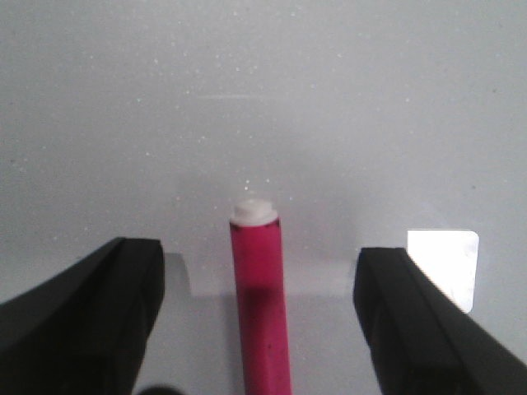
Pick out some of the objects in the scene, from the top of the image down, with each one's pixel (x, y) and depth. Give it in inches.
1. red marker: [255, 233]; 4.9 in
2. white square: [448, 257]; 5.5 in

